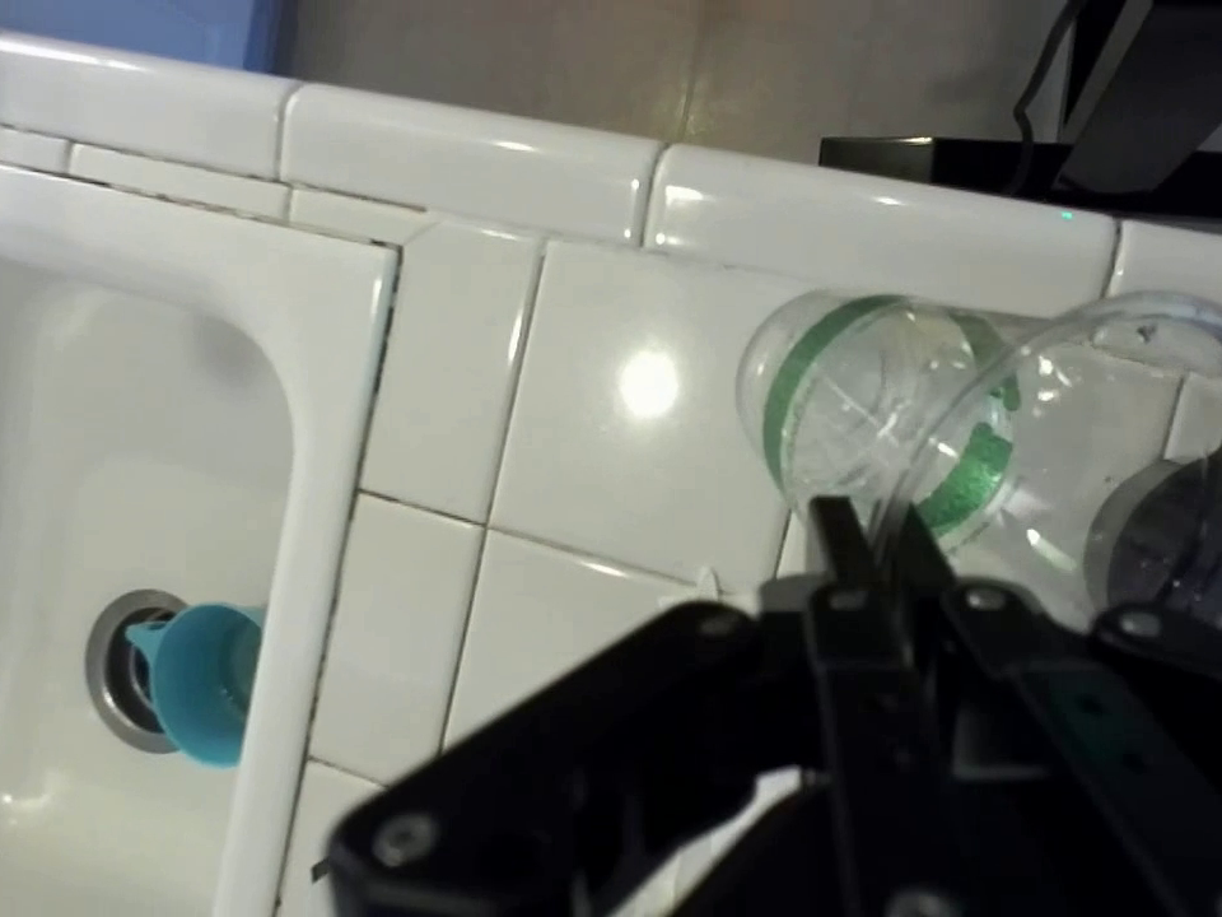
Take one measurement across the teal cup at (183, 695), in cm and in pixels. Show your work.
Physical span ≈ 8.2 cm
Edges: (175, 745), (198, 605)
Span in the image = sqrt((198 - 175)^2 + (745 - 605)^2) = 142 px
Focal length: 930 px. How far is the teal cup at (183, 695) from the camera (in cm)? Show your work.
Distance from the camera = focal length * physical span / span in the image = 930 * 8.2 / 142 = 53.7 cm
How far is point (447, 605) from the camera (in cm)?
36.4
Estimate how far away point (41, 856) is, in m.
0.65
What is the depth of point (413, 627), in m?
0.37
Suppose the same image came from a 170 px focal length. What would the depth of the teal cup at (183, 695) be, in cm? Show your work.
Distance from the camera = focal length * physical span / span in the image = 170 * 8.2 / 142 = 9.8 cm
